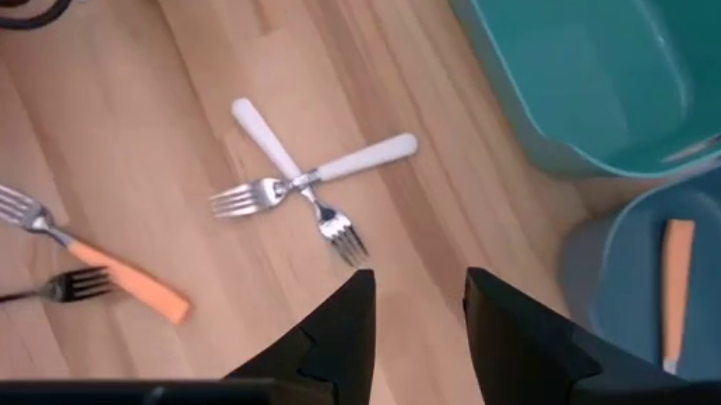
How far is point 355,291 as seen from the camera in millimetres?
91

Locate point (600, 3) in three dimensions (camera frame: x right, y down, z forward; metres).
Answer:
(0.205, -0.170, 0.376)

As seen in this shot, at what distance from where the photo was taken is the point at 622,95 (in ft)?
1.21

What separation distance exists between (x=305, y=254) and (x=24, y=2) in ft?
1.07

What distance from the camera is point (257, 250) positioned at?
37.4 centimetres

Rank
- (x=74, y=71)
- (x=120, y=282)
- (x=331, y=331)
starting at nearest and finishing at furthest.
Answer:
(x=331, y=331)
(x=120, y=282)
(x=74, y=71)

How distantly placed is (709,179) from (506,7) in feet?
0.69

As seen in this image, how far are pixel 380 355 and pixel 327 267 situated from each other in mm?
82

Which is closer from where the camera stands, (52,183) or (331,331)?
(331,331)

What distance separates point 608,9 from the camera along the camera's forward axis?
37.5cm

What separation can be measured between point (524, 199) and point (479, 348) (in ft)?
0.98

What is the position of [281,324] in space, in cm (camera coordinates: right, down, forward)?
(-6.3, 9.9, 36.7)

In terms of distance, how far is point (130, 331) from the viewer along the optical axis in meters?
0.37

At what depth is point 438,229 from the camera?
1.209ft

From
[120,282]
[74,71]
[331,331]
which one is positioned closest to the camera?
[331,331]

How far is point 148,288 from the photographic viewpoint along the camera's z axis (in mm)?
365

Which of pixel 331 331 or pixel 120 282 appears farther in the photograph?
pixel 120 282

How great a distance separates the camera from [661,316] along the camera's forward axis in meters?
0.35

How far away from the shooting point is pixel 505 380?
0.265ft

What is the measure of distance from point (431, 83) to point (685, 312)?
0.913 ft

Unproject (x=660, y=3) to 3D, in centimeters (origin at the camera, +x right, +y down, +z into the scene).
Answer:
(24.8, -16.5, 36.2)

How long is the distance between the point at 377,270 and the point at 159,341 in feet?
0.61

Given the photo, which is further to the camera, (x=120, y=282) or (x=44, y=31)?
(x=44, y=31)
